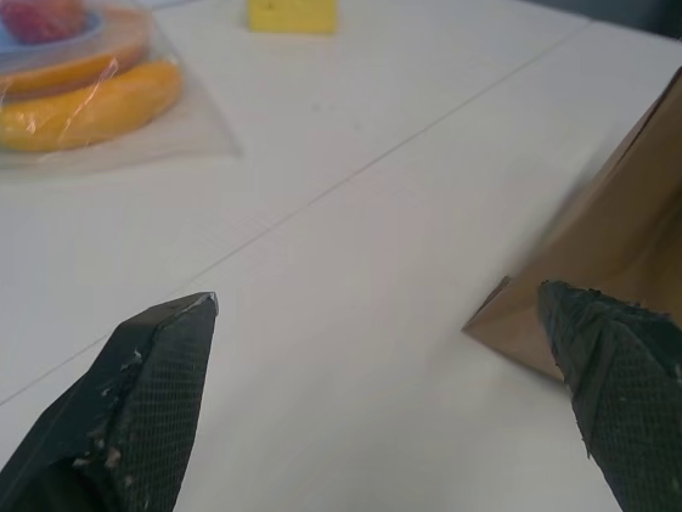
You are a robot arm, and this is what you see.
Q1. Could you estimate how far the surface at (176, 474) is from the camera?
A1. 8 cm

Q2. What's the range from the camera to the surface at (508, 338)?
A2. 23 cm

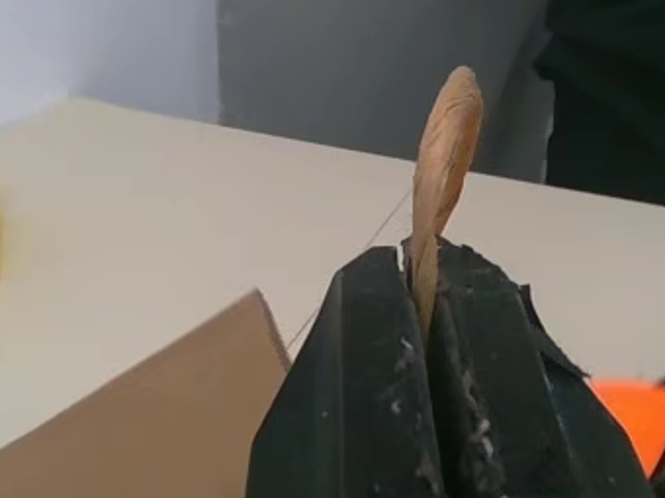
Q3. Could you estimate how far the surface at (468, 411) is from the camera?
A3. 6 cm

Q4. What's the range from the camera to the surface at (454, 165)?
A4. 9 cm

